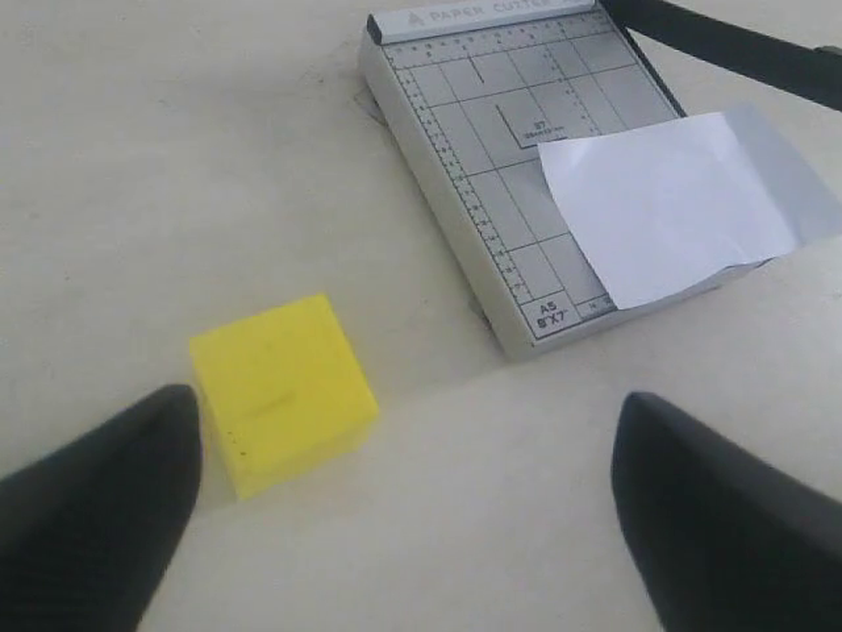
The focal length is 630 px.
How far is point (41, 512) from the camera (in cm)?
7.1
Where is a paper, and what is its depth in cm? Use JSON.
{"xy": [674, 203], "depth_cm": 38.0}
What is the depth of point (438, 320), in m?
0.355
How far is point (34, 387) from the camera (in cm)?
29.4
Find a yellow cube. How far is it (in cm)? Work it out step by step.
Pixel: (291, 404)
Edges: (211, 421), (357, 362)
Apparent span = √((357 − 211)² + (421 − 362)²) = 157 px
Actual span ≈ 6.3 cm
Depth = focal length × actual span ÷ apparent span = 630 × 6.3 ÷ 157 = 25.3 cm
